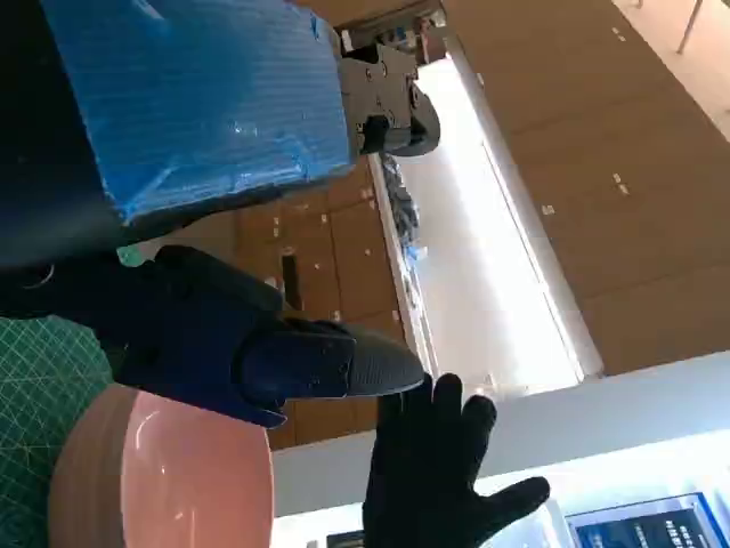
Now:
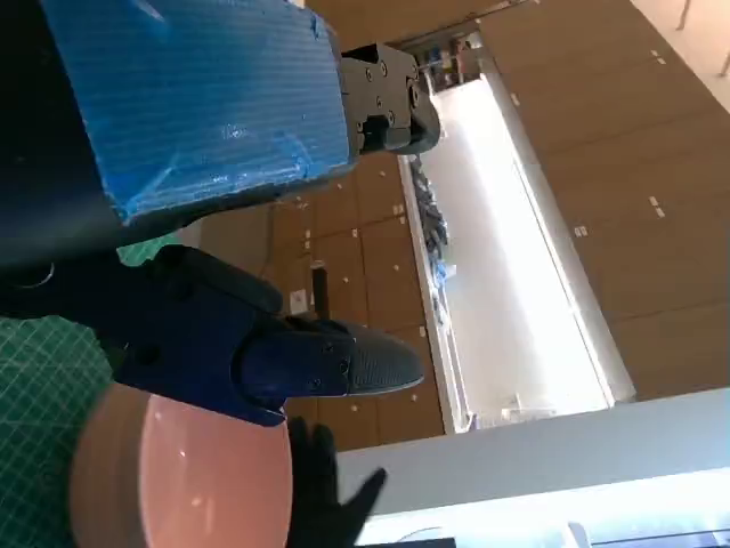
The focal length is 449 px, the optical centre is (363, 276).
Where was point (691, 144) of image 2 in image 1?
[652, 121]
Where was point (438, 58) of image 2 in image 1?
[403, 37]
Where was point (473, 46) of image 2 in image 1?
[438, 24]
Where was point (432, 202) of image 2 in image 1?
[401, 185]
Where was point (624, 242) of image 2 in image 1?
[590, 219]
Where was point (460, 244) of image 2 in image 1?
[430, 226]
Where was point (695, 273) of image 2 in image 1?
[657, 248]
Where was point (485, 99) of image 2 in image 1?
[451, 79]
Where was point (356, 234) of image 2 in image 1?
[325, 219]
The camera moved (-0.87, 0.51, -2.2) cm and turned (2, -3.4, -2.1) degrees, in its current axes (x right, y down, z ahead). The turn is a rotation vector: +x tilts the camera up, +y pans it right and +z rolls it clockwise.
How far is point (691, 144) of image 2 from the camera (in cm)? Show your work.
Match in image 1: (652, 121)
Lens distortion: small
With the camera's turn undone = (652, 121) rotated by (-2, 3.4, 2.1) degrees = (693, 144)
Parallax in x = 693 - 691 = 2 px, too small to triangulate
Depth by eye ≈ 205.9 cm
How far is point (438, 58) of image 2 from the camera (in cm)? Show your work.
Match in image 1: (403, 37)
Lens distortion: small
With the camera's turn undone = (403, 37) rotated by (-2, 3.4, 2.1) degrees = (437, 57)
Parallax in x = 437 - 438 = -1 px, too small to triangulate
Depth by eye ≈ 318.2 cm
